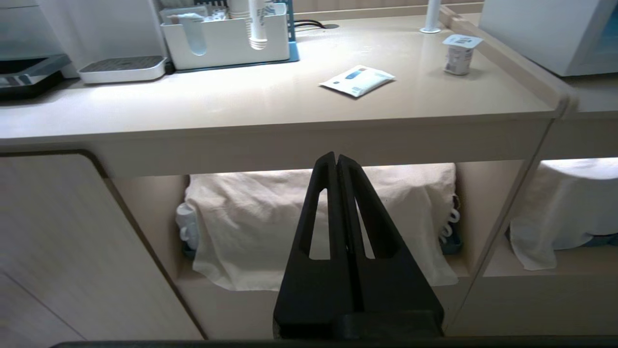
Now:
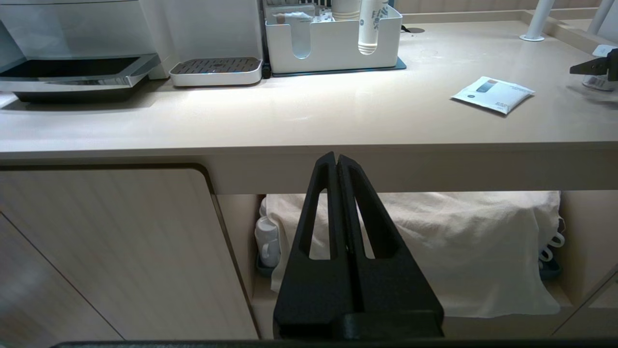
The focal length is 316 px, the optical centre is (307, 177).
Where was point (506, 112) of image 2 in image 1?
[357, 95]
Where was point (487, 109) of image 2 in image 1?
[343, 93]
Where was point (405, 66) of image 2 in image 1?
[299, 59]
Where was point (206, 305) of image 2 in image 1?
[132, 286]
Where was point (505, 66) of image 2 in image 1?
[388, 56]
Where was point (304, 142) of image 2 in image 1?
[170, 127]
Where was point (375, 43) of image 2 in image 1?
[265, 39]
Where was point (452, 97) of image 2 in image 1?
[320, 84]
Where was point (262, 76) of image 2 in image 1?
[166, 72]
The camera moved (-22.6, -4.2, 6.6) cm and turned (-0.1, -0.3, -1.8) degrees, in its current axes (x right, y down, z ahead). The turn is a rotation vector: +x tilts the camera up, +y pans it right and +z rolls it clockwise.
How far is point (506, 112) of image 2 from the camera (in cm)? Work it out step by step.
Match in image 1: (357, 95)
Lens distortion: small
With the camera's turn undone = (357, 95) rotated by (0.1, 0.3, 1.8) degrees = (361, 96)
Shift in x = 361 - 506 = -145 px
Pixels from centre = 361 - 307 = 54 px
Depth = (focal length * move right - pixels from centre * move ahead) / shift = (316 * (-22.6) - 54 * 6.6) / (-145) = (-7141.6 - 356.4) / (-145) = -7498 / (-145) = 51.7 cm
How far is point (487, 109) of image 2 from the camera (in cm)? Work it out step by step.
Match in image 1: (343, 93)
Lens distortion: small
With the camera's turn undone = (343, 93) rotated by (0.1, 0.3, 1.8) degrees = (347, 94)
Shift in x = 347 - 487 = -140 px
Pixels from centre = 347 - 307 = 40 px
Depth = (focal length * move right - pixels from centre * move ahead) / shift = (316 * (-22.6) - 40 * 6.6) / (-140) = (-7141.6 - 264) / (-140) = -7405.6 / (-140) = 52.9 cm
